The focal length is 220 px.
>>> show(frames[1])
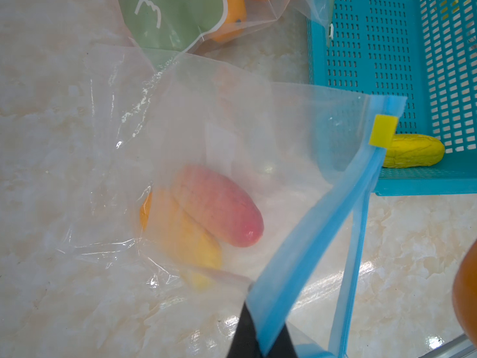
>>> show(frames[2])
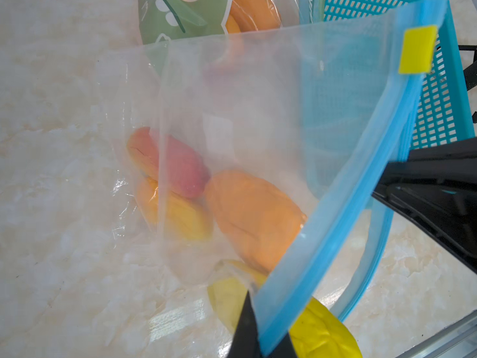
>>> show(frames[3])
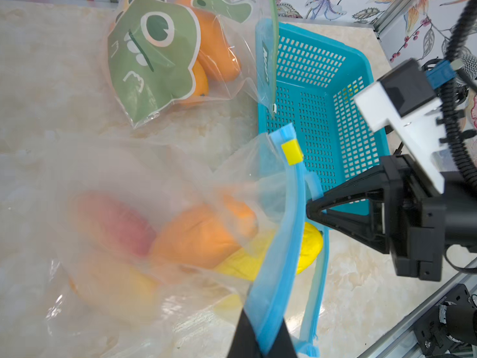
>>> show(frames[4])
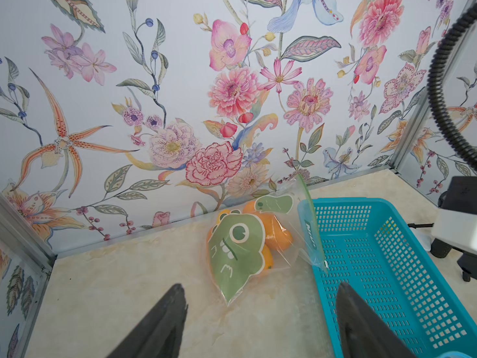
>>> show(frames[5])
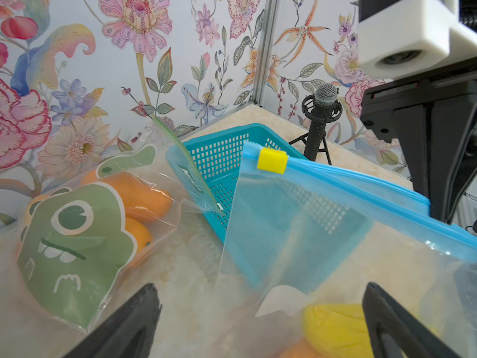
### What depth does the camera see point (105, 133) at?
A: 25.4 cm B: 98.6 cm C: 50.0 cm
C

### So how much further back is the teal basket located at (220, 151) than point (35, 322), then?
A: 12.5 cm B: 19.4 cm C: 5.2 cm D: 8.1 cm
B

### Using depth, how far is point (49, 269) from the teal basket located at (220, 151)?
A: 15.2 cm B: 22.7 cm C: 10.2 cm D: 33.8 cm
D

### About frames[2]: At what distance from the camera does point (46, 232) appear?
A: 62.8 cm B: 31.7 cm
B

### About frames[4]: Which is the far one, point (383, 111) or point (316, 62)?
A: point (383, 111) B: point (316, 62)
A

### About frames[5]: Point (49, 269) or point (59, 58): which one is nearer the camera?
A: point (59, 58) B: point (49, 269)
B

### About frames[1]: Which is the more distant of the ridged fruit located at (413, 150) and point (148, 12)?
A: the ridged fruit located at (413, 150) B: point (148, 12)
A

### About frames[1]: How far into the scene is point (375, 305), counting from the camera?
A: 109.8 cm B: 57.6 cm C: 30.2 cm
C

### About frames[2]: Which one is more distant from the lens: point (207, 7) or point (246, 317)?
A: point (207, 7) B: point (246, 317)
A

